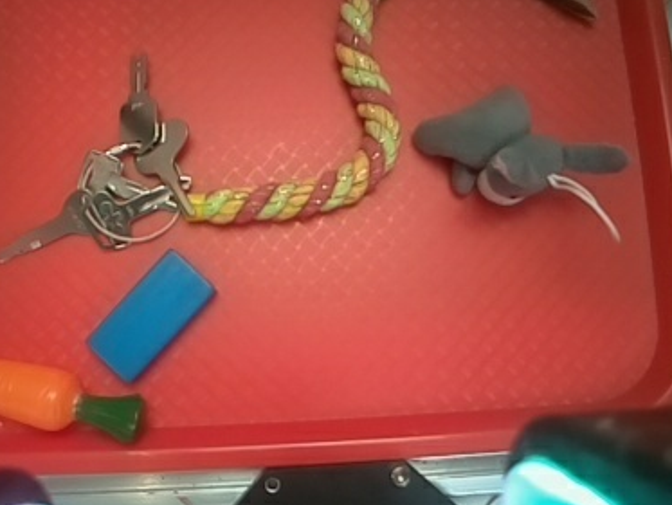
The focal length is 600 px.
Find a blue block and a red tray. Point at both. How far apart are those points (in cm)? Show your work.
Blue block: pixel (152, 316), depth ≈ 27.1 cm
Red tray: pixel (287, 446), depth ≈ 25.8 cm
Gap across the image ≈ 8.3 cm
Depth gap = 27.1 - 25.8 = 1.3 cm
Total distance = √(gap across the image² + depth gap²) = √(8.3² + 1.3²) = 8.4 cm
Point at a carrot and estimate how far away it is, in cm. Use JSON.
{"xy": [17, 390], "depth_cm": 26.4}
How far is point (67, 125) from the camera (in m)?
0.29
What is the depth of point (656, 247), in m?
0.28
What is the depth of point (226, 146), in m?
0.29
